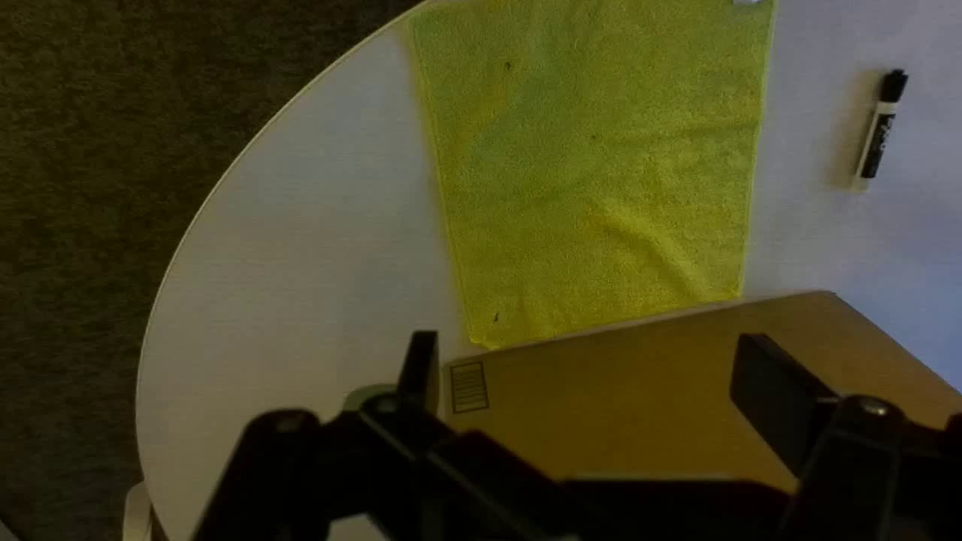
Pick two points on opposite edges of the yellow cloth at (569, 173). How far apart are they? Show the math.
Physical span ~ 31.5 cm
Edges: (437, 173), (751, 173)
Span in the image = 751 - 437 = 314 px
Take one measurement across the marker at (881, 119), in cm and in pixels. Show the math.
Physical span ~ 12.0 cm
Edges: (859, 190), (898, 69)
Span in the image = sqrt((898 - 859)**2 + (190 - 69)**2) = 127 px
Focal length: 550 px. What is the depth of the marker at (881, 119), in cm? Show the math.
Distance from the camera = focal length * physical span / span in the image = 550 * 12.0 / 127 = 52.0 cm
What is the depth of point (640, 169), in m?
0.54
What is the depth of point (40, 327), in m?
1.43
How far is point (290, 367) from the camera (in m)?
0.64
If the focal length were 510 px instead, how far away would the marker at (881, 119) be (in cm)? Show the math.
Distance from the camera = focal length * physical span / span in the image = 510 * 12.0 / 127 = 48.2 cm
